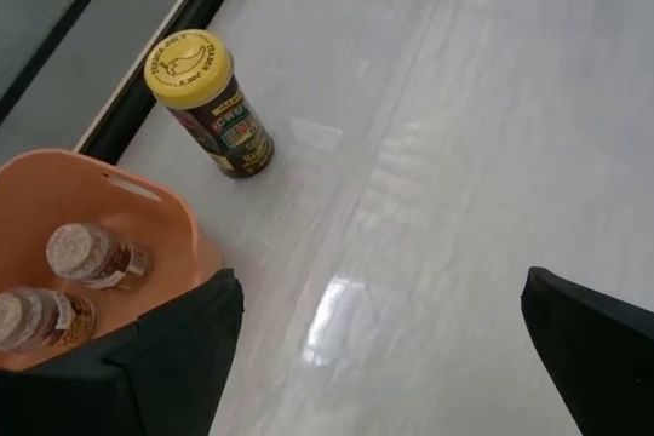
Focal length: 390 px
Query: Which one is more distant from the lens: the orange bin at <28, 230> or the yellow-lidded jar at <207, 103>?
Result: the orange bin
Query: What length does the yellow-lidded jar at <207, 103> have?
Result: 11.4cm
